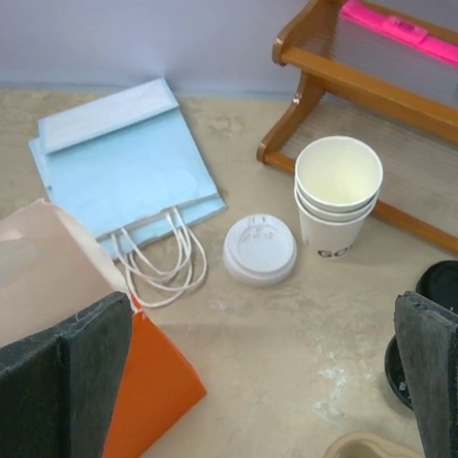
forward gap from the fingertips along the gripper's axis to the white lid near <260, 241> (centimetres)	27
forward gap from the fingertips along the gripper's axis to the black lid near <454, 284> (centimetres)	21
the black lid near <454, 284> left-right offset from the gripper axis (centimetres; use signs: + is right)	22
